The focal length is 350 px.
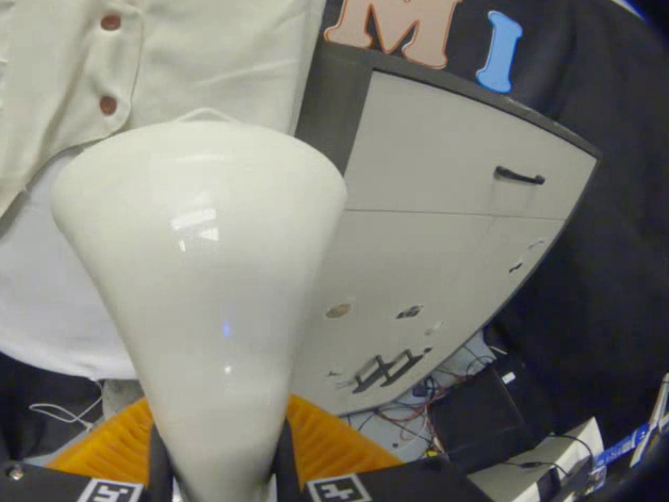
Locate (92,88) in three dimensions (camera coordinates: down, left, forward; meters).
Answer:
(-0.131, 0.152, 0.169)

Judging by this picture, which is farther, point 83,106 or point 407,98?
point 407,98

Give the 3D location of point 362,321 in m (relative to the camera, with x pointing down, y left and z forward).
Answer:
(0.120, -0.047, 0.523)

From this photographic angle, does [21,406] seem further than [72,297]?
Yes

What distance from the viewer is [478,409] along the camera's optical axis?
106.3 cm

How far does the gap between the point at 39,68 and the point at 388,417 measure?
4.730 ft

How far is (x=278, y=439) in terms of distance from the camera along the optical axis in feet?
0.338

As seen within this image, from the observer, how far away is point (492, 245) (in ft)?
1.608

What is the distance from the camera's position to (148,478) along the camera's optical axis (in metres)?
0.067

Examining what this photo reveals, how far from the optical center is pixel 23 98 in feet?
0.488

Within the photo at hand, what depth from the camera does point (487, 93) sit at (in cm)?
28.1

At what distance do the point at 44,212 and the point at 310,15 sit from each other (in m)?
0.287

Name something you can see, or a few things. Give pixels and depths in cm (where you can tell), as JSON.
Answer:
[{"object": "hanging shirt", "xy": [69, 19], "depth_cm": 13.1}, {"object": "steamer", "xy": [204, 286]}, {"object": "cabinet", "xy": [455, 222], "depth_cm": 40.4}]

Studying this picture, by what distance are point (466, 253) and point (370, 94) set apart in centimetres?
31.0

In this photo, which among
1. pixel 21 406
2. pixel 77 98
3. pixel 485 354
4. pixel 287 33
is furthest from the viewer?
pixel 485 354

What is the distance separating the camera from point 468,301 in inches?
24.51

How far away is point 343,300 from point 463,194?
0.709 ft

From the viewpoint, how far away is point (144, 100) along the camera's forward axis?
0.633 feet
